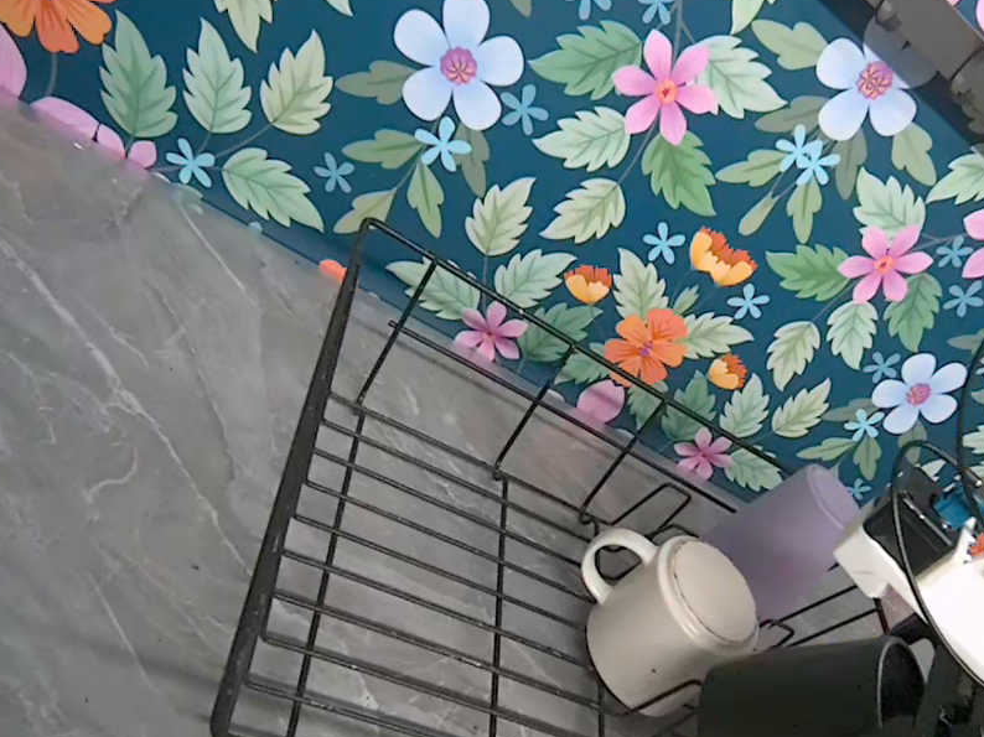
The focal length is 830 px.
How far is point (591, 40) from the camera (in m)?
0.579
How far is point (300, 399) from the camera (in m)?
0.554
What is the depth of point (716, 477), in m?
0.849
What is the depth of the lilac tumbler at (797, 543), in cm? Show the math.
Physical size ≈ 6.9 cm
Endpoints: (762, 496), (823, 577)
Size in pixels = √((823 - 762)² + (577 - 496)²) = 101 px
Depth = focal length × physical size / size in pixels = 830 × 6.9 / 101 = 56.7 cm
